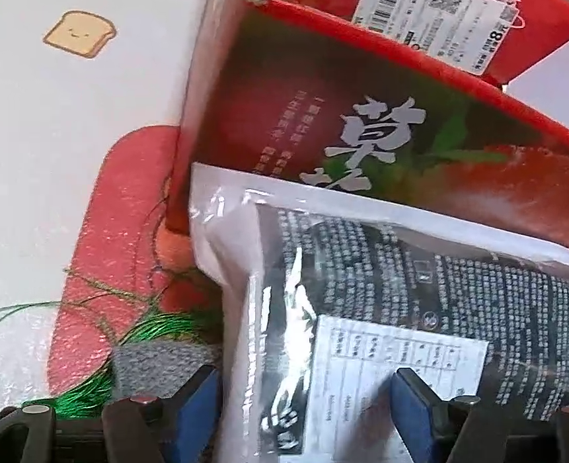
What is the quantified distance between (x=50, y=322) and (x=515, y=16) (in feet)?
1.28

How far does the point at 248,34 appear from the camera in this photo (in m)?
0.14

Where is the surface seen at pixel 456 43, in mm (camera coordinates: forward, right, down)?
(373, 141, -157)

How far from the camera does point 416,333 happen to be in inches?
5.89

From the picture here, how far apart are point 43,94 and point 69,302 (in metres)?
0.12

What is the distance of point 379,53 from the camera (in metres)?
0.14

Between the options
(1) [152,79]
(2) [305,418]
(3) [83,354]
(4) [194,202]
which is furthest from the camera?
(1) [152,79]

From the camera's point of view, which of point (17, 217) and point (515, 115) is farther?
point (17, 217)

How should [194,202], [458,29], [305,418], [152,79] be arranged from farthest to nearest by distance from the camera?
[458,29] → [152,79] → [194,202] → [305,418]

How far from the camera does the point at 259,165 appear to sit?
0.19m

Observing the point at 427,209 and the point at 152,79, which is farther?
the point at 152,79

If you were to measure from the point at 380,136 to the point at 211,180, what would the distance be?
0.06 m

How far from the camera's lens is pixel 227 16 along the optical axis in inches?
6.27

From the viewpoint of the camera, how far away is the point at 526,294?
17.3cm

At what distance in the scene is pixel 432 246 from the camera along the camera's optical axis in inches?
6.55

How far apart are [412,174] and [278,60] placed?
0.243 ft

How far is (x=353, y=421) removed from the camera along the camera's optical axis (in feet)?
0.45

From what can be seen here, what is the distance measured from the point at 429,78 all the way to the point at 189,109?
0.381 ft

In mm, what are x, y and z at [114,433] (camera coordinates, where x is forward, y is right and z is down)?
(81, -31, 36)

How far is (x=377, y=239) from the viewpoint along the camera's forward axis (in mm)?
158

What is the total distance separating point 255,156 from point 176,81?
0.13m

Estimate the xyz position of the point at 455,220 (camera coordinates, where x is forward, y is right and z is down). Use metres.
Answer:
(0.200, 0.072, -0.005)

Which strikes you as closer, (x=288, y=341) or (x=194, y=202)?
(x=288, y=341)
